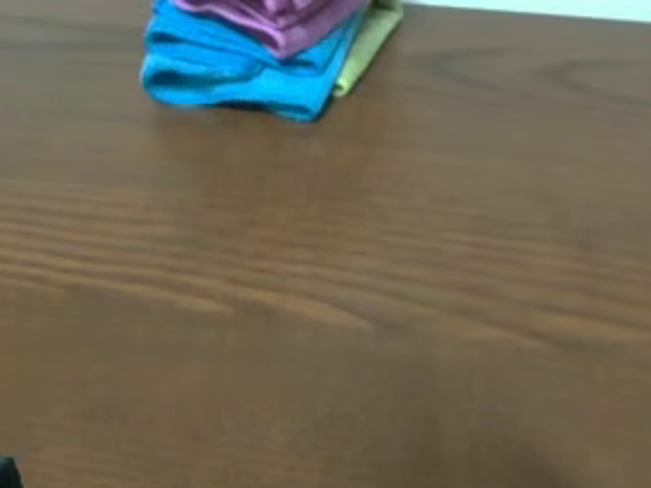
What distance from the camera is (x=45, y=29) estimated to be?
562 mm

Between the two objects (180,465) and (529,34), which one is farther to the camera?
(529,34)

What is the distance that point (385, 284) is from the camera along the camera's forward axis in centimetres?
35.1

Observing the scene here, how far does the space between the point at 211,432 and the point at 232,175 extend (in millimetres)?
167

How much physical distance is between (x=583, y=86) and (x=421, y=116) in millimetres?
118

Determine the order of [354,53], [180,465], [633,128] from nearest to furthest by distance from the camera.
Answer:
1. [180,465]
2. [633,128]
3. [354,53]

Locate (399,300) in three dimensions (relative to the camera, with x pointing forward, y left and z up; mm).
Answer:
(343, -34, -25)

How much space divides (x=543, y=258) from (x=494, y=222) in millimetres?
34

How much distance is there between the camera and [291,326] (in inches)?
13.05

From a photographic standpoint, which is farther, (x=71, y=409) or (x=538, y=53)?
(x=538, y=53)

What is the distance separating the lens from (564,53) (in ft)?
1.735

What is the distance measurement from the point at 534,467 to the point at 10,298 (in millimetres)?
235

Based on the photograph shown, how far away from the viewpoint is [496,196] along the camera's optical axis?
40.2 centimetres

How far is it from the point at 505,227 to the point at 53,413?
0.224 meters

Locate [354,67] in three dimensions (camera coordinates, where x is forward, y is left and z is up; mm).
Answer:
(495, -20, 115)

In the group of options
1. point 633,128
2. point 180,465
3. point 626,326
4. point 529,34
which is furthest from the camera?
point 529,34

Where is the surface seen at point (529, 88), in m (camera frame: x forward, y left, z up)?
(0.490, -0.133, 0.101)

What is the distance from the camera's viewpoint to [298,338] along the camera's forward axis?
32.7 cm

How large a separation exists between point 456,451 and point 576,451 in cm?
4.5

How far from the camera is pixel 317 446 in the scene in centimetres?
28.5

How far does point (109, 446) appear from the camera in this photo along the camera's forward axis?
0.287 metres

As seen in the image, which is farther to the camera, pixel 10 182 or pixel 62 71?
pixel 62 71

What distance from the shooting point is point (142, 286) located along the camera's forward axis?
1.158 ft
